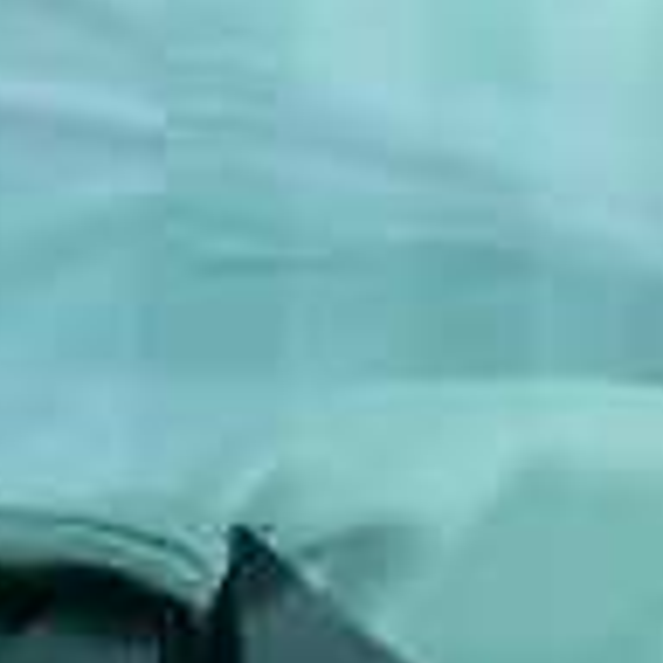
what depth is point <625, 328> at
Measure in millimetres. Around 457 mm.
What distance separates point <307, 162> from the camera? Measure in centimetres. Roughly 40 cm.
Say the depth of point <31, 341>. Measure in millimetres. Point <31, 341> sits about 354 mm away.
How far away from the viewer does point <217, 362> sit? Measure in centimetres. Point <217, 362> sits about 38 cm away.
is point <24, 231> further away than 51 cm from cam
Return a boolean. False
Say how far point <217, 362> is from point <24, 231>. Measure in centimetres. The distance is about 6 cm.
